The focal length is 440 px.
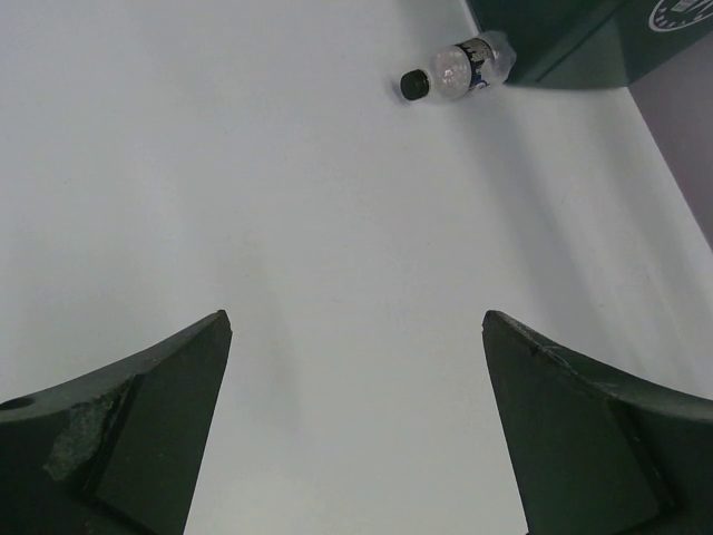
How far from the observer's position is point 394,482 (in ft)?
1.193

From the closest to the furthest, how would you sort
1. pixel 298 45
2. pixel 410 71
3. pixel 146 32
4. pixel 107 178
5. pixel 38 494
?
pixel 38 494 < pixel 107 178 < pixel 146 32 < pixel 298 45 < pixel 410 71

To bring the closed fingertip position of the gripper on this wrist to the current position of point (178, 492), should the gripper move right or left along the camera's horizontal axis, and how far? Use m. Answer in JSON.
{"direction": "left", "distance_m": 0.045}

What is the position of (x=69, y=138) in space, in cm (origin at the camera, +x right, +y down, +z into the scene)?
(-23.6, -10.7, 35.0)

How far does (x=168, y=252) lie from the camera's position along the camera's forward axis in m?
0.352

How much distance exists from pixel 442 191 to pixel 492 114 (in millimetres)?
151

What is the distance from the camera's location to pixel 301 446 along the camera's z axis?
0.345m

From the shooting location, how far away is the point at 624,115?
2.162ft

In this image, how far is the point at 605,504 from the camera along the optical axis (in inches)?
2.89

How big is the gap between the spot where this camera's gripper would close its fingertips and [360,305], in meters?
0.252

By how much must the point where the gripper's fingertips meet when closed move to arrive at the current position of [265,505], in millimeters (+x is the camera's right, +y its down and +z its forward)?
(-69, 157, 174)

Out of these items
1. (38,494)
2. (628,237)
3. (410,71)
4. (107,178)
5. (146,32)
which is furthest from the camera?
(628,237)

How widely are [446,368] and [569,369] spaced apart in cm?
33.4

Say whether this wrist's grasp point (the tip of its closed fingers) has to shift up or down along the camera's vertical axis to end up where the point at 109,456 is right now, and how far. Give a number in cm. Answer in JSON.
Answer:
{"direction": "down", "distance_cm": 1.8}

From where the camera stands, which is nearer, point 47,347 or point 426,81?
point 47,347

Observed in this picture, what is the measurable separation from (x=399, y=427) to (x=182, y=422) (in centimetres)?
29.5

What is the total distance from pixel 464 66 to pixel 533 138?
0.146 m

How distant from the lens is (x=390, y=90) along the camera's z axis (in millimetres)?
495

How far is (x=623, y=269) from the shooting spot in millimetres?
550

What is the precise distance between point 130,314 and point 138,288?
21 mm

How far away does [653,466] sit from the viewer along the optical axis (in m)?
0.059

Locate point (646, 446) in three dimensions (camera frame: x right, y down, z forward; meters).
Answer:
(0.040, 0.025, 0.061)

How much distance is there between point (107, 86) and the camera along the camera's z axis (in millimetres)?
375

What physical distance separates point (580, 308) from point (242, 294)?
38.2 centimetres

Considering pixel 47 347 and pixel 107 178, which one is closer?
pixel 47 347

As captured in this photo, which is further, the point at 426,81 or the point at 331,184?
the point at 426,81

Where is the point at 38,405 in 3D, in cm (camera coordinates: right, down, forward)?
(-5.7, 2.4, 7.6)
